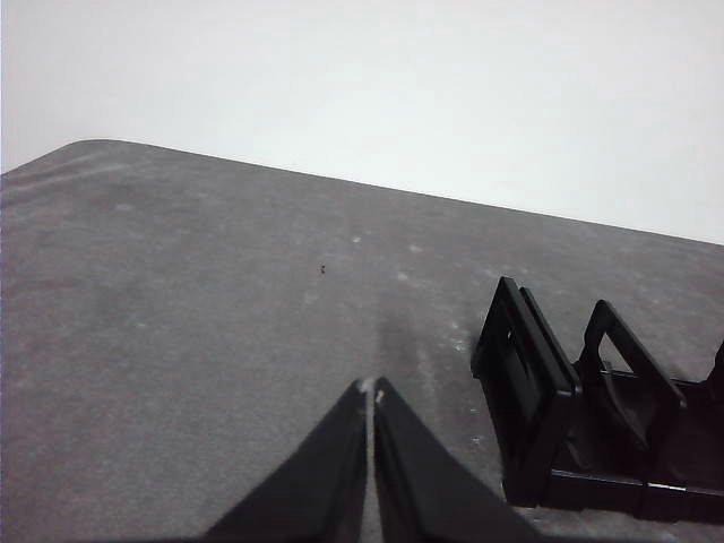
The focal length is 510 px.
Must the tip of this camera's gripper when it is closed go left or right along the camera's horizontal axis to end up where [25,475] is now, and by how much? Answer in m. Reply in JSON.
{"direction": "left", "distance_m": 0.163}

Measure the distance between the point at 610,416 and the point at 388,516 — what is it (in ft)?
0.903

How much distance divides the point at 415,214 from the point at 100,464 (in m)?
0.469

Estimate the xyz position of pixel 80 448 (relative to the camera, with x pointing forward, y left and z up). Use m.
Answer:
(0.260, 0.146, -0.089)

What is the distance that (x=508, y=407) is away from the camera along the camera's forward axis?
310 mm

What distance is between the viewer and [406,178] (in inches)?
28.21

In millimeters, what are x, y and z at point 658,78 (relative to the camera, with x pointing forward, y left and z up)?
(645, -360, 242)

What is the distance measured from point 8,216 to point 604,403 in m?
0.510

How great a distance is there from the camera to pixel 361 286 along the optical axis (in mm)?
456

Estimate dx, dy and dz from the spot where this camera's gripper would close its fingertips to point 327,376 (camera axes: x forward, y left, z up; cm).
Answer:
(21.8, 3.0, -4.0)

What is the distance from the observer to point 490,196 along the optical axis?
2.380ft

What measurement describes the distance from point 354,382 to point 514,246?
34.1 cm

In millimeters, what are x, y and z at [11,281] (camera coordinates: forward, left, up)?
(375, 260, -6)

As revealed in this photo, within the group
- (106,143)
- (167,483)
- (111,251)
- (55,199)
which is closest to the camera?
(167,483)

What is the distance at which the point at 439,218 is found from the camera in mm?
646

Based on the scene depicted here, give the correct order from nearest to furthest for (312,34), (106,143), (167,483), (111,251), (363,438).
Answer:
(363,438)
(167,483)
(111,251)
(312,34)
(106,143)

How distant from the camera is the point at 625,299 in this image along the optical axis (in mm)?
530

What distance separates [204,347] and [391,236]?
276mm

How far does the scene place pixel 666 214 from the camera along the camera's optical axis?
0.730m

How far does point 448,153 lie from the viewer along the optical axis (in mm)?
698

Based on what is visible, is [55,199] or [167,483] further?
[55,199]

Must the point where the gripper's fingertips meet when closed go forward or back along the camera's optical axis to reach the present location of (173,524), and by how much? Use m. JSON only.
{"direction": "forward", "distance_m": 0.110}

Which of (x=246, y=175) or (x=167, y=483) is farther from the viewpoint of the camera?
(x=246, y=175)

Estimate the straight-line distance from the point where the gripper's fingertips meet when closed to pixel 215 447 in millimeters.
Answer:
185

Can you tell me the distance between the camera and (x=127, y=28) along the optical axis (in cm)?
63.6

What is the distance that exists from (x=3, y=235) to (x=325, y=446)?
45.4cm

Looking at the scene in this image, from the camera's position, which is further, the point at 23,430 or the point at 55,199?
the point at 55,199
